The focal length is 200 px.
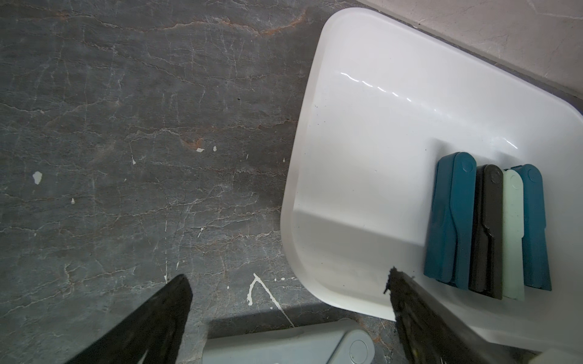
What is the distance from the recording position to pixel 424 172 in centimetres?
25.2

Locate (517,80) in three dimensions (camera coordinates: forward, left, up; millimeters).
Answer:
(230, -256, 99)

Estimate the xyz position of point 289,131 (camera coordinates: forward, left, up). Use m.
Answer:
(0.231, 0.001, 0.045)

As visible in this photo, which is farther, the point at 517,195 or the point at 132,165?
the point at 517,195

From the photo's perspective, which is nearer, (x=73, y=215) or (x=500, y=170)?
(x=73, y=215)

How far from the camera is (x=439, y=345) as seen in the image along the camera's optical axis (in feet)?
0.20

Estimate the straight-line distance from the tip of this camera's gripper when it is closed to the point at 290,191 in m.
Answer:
0.06

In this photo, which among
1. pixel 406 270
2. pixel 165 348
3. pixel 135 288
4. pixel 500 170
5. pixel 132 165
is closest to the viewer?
pixel 165 348

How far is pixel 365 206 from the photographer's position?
226 mm

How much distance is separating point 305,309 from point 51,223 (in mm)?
229

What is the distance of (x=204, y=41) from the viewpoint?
0.23m

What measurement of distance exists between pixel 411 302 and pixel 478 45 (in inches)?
18.84

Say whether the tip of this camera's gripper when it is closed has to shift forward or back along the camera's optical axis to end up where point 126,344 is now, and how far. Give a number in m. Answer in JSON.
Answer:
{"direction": "back", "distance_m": 0.036}

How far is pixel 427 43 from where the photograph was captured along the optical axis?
0.673 ft

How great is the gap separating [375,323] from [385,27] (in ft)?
0.90

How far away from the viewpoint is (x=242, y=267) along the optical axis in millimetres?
191

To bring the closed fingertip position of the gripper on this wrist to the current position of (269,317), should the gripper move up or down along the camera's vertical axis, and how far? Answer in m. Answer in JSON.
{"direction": "down", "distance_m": 0.072}

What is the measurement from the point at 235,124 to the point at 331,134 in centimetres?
10.7

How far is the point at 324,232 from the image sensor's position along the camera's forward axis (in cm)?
21.2

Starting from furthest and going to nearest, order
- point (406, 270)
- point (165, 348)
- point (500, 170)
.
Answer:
point (500, 170)
point (406, 270)
point (165, 348)

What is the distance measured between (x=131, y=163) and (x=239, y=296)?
153 mm

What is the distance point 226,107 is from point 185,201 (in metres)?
0.10

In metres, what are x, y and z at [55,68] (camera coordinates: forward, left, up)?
(0.196, 0.227, 0.096)

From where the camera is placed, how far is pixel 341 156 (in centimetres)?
23.2

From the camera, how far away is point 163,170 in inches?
7.68

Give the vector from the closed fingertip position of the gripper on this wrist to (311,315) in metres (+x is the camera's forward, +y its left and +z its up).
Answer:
(0.098, -0.019, -0.075)

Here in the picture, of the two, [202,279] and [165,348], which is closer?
[165,348]
